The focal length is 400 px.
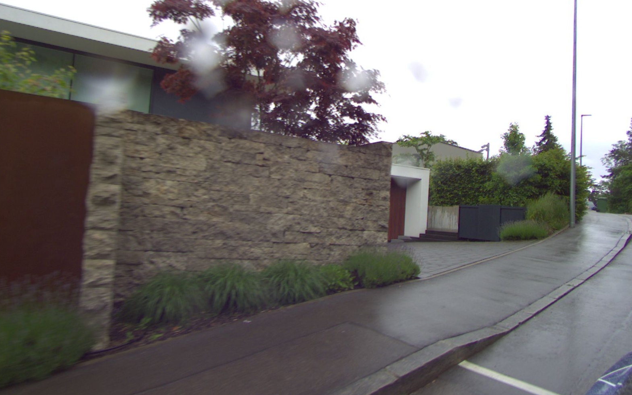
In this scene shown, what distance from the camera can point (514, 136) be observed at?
50.7 feet

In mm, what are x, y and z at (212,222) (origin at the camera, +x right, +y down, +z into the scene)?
(-1315, 303, 4993)

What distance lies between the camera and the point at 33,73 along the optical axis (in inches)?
152

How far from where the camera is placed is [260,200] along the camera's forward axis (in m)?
5.34

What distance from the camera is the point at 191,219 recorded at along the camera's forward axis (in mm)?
4884

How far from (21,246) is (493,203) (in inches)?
618

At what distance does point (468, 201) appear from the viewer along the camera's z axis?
17.3 meters

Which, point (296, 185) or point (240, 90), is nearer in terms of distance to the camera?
point (296, 185)

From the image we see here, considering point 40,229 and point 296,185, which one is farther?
point 296,185

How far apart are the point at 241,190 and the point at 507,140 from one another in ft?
44.8

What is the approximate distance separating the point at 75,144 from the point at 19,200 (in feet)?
1.91

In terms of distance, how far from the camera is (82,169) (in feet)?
10.4

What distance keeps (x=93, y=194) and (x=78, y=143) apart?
1.44ft

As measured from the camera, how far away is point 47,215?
306 cm

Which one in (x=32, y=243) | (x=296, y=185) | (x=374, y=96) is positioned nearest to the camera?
(x=32, y=243)

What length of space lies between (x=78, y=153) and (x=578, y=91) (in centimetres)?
1582

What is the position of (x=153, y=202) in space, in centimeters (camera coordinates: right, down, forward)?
(-195, 6, 468)

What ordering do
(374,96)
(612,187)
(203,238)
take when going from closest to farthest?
(203,238), (374,96), (612,187)

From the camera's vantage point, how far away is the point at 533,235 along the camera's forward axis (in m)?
11.7

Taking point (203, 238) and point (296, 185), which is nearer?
point (203, 238)

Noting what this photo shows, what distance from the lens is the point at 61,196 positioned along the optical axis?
313 cm

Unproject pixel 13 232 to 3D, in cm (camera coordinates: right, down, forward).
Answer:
(-235, 27, 296)

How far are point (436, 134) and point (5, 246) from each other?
1014 inches
